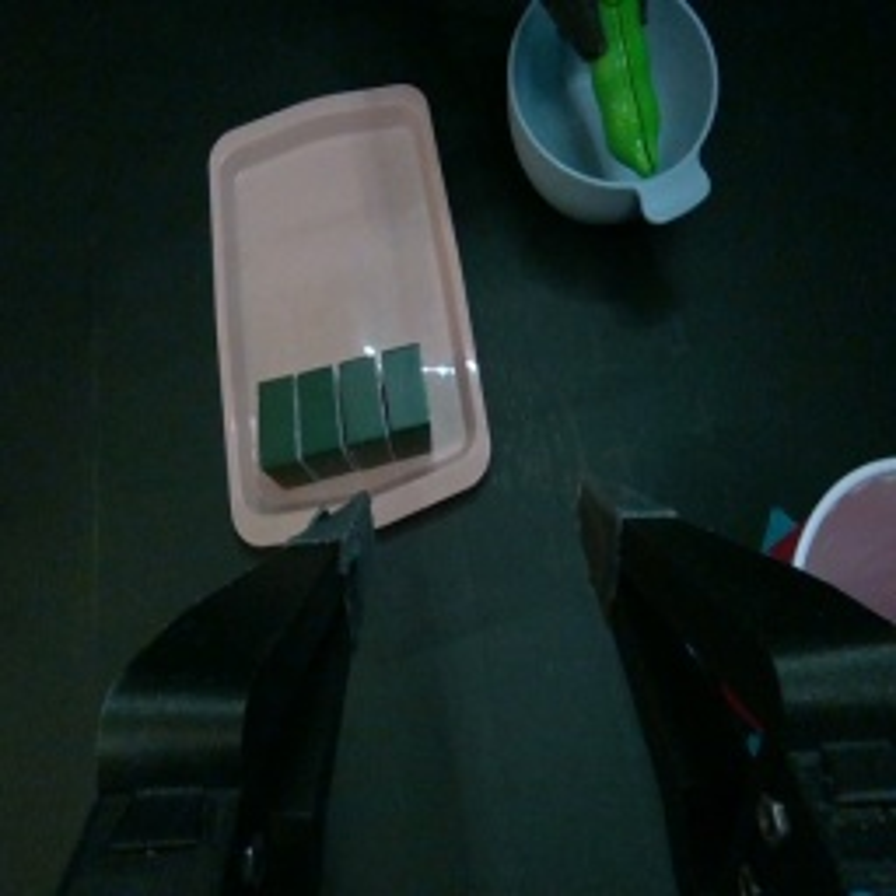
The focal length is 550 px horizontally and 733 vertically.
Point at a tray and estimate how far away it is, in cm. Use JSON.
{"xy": [309, 211], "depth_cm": 36.4}
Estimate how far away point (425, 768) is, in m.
0.283
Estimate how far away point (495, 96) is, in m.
0.387
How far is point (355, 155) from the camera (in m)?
0.374
